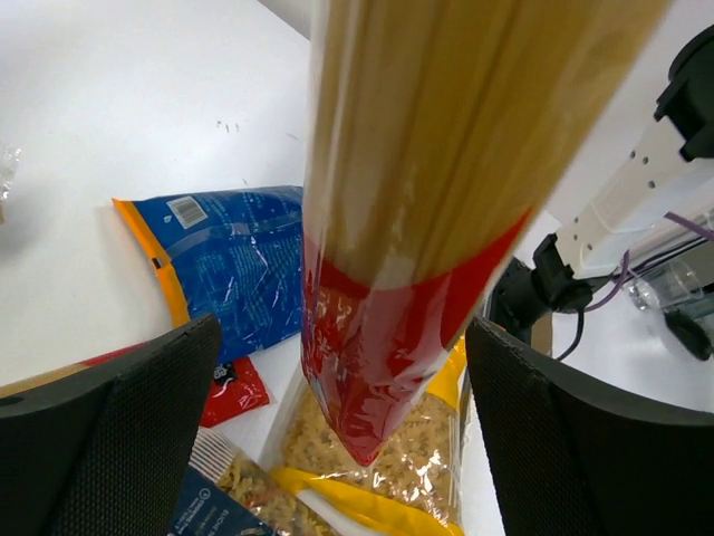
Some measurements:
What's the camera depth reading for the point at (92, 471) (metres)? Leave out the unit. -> 0.078
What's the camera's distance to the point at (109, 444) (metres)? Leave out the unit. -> 0.084
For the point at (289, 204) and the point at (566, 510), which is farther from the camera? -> point at (289, 204)
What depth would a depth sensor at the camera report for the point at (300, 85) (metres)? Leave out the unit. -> 0.646
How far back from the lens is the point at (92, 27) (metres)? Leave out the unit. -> 0.494
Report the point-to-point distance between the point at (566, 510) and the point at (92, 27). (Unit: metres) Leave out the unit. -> 0.626
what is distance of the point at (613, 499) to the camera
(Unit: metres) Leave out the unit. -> 0.064
